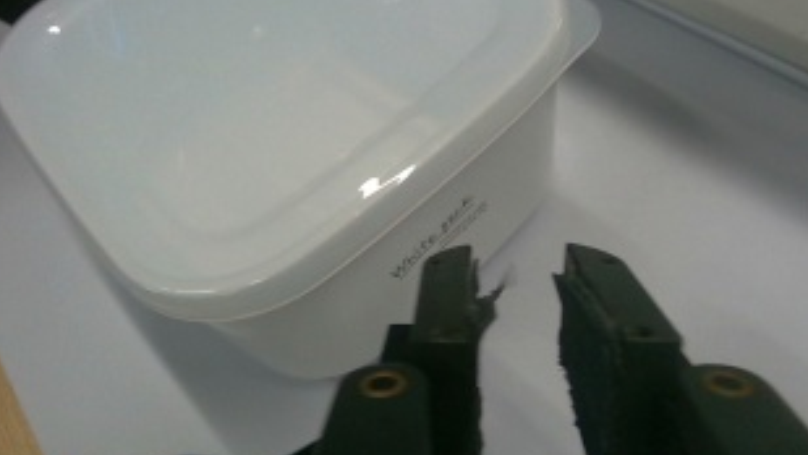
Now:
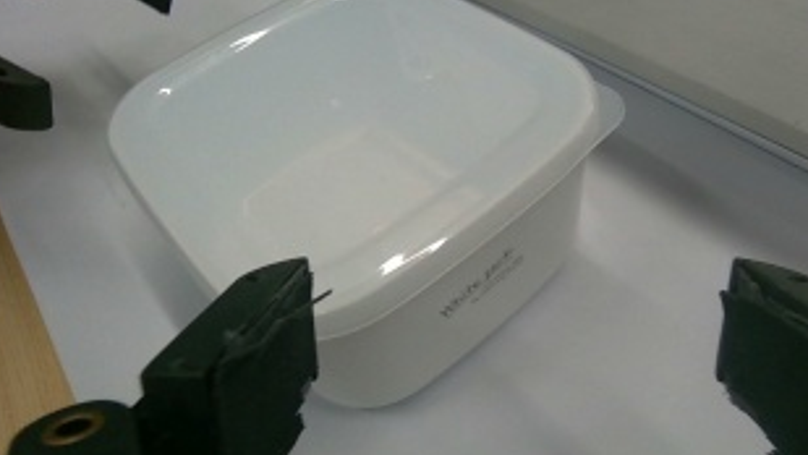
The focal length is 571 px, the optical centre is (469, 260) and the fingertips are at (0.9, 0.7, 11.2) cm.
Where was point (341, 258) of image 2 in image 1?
[274, 212]
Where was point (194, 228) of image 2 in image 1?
[97, 189]
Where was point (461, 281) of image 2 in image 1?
[412, 236]
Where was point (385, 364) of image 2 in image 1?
[337, 330]
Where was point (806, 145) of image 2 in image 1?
out of view
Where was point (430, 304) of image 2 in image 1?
[377, 265]
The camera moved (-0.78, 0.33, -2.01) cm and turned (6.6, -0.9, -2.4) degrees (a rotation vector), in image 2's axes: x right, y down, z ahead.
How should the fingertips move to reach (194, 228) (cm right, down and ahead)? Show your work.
Match in image 1: (97, 189)
Lens distortion: small
Corrected for the turn = (97, 189) rotated by (-6.6, 0.9, 2.4) degrees = (115, 240)
Parallax in x = 115 - 194 = -79 px
Pixels from centre = 115 - 469 = -354 px
Depth = (focal length * move right - pixels from centre * move ahead) / parallax = (571 * (-0.78) - (-354) * (-2.01)) / (-79) = (-445.38 - 711.54) / (-79) = -1156.92 / (-79) = 14.6 cm
Right of the camera = (x - centre x) * depth / focal length = (194 - 469) * 14.6 / 571 = -7.0 cm
Down from the camera = (y - centre y) * depth / focal length = (228 - 260) * 14.6 / 571 = -0.8 cm
Offset = (right, down, depth) - fingertips = (-7.0, -0.8, 14.6) - (0.9, 0.7, 11.2) = (-7.9, -1.5, 3.4) cm
Between the fingers? no
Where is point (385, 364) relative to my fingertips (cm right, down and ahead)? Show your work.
Match in image 1: (337, 330)
Lens distortion: small
Corrected for the turn = (337, 330) rotated by (-6.6, 0.9, 2.4) degrees = (340, 392)
Parallax in x = 340 - 385 = -45 px
Pixels from centre = 340 - 469 = -129 px
Depth = (focal length * move right - pixels from centre * move ahead) / parallax = (571 * (-0.78) - (-129) * (-2.01)) / (-45) = (-445.38 - 259.29) / (-45) = -704.67 / (-45) = 15.7 cm
Right of the camera = (x - centre x) * depth / focal length = (385 - 469) * 15.7 / 571 = -2.3 cm
Down from the camera = (y - centre y) * depth / focal length = (364 - 260) * 15.7 / 571 = 2.9 cm
Offset = (right, down, depth) - fingertips = (-2.3, 2.9, 15.7) - (0.9, 0.7, 11.2) = (-3.2, 2.2, 4.5) cm
Between the fingers? no
